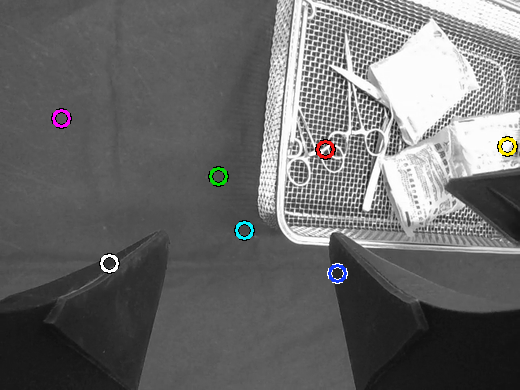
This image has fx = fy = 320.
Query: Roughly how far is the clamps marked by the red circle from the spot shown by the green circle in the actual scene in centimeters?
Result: Roughly 11.1 cm.
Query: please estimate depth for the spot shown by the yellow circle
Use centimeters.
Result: Looks like 36.9 cm.
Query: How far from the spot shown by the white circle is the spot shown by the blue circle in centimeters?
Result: roughly 8.7 cm
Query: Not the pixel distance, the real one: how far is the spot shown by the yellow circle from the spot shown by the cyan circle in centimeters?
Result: I'd say 32.4 cm.
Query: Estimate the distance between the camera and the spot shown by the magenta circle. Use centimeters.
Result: Roughly 25.2 cm from the viewpoint.
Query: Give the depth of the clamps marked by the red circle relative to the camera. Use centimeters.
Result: Roughly 32.2 cm from the viewpoint.
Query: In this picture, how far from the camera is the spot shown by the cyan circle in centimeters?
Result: Roughly 30.7 cm.
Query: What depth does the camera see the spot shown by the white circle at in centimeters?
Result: It's 10.3 cm away.
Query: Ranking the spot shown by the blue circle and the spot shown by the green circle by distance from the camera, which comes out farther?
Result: The spot shown by the green circle, by depth.
